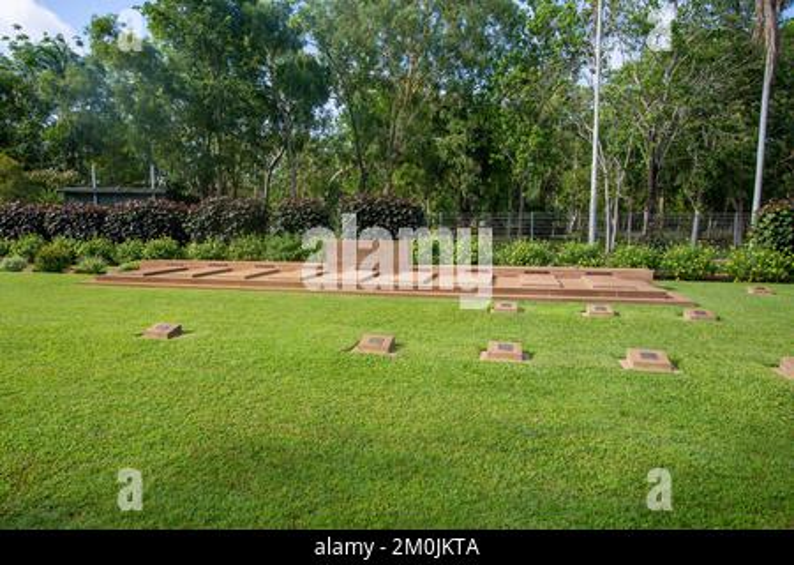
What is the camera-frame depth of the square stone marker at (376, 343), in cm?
507.8
